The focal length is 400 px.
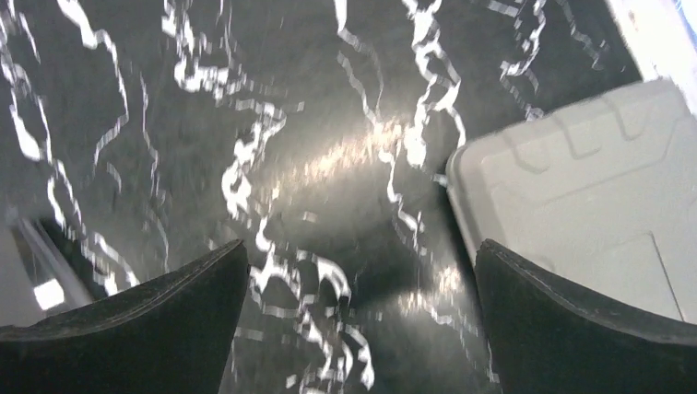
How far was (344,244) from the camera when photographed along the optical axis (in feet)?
0.759

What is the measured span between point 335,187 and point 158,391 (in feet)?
0.513

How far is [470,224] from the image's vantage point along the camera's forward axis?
193 millimetres

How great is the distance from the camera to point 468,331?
0.748 ft

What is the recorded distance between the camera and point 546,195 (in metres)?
0.180

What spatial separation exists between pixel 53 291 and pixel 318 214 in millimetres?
146

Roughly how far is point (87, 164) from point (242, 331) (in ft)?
0.437

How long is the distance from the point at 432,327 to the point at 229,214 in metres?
0.135

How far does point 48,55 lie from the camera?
23.9cm

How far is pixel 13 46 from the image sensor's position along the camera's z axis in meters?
0.240

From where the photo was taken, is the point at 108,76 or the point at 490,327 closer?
the point at 490,327

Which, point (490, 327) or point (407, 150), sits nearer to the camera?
point (490, 327)

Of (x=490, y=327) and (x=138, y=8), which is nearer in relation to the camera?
(x=490, y=327)

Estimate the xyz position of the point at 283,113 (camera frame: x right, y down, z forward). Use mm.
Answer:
(-37, -48, 234)

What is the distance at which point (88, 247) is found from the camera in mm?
236

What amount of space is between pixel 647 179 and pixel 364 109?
5.78 inches

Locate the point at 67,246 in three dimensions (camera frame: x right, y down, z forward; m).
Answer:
(-0.162, 0.029, 0.237)

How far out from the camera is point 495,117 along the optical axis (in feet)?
0.754

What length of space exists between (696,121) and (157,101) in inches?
11.10

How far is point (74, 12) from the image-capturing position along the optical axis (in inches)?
9.43

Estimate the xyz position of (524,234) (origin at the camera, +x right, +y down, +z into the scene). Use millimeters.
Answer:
(81, 17, 180)
